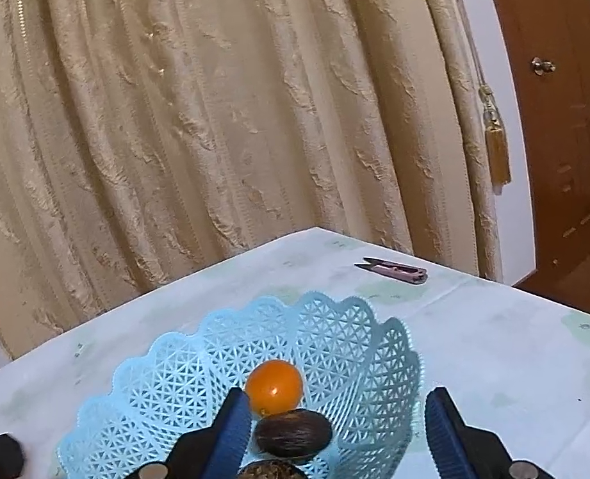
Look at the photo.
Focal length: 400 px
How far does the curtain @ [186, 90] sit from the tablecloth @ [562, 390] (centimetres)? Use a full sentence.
The segment joining the tablecloth @ [562, 390] and the curtain @ [186, 90] has a length of 67.9 centimetres.
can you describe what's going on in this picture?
a light blue plastic basket with a scalloped rim sits on a table with a pale cloth, and inside it are a round orange item, a dark oval one and part of another dark, rounded thing. a small pair of snips lies further back on the table. behind it there's a beige curtain and, on the right, a brown door.
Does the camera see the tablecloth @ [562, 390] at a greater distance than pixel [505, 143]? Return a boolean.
False
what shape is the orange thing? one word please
round
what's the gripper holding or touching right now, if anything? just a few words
nothing that i can see
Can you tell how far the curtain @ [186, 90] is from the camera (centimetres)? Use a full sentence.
Seen from the camera, the curtain @ [186, 90] lies at a depth of 64.4 centimetres.
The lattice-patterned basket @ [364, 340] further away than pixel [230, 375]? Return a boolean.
False
